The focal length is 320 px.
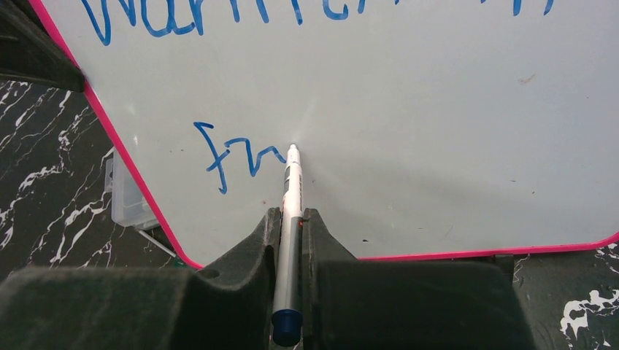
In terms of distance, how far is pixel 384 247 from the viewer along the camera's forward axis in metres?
0.25

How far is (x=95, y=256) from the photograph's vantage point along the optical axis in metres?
0.34

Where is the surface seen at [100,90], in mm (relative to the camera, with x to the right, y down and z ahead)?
(-130, -54, 195)

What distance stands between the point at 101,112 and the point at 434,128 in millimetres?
210

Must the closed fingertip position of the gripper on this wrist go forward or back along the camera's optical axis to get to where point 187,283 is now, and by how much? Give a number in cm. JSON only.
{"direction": "back", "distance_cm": 10.9}

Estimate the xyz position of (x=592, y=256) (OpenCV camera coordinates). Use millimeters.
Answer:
(221, 61, 245)

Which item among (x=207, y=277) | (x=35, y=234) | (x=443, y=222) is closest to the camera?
(x=207, y=277)

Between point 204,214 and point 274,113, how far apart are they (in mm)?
105

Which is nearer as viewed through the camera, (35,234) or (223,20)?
(223,20)

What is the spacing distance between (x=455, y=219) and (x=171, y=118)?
0.677 feet

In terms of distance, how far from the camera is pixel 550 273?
0.25 meters

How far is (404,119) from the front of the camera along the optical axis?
0.19 meters

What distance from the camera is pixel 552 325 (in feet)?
0.77

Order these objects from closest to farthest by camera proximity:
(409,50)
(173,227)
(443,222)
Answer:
1. (409,50)
2. (443,222)
3. (173,227)

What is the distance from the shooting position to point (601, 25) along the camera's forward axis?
0.483 feet

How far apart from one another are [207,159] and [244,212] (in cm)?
5.1

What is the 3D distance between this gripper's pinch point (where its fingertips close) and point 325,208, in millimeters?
86

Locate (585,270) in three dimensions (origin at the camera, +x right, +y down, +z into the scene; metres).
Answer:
(0.213, 0.072, 0.242)

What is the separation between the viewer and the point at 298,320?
0.09 m

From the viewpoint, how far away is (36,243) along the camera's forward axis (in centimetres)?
36.9

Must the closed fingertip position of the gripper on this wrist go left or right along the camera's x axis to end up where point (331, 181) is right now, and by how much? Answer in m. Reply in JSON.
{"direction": "right", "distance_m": 0.023}

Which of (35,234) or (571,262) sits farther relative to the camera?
(35,234)

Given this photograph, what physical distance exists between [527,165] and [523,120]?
3.2 cm

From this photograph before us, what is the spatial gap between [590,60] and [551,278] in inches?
6.72

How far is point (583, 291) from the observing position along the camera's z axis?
0.24 meters

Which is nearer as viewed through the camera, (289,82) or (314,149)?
(289,82)

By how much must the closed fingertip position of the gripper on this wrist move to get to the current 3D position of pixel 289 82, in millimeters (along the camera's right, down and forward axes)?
(-4, -73, 32)
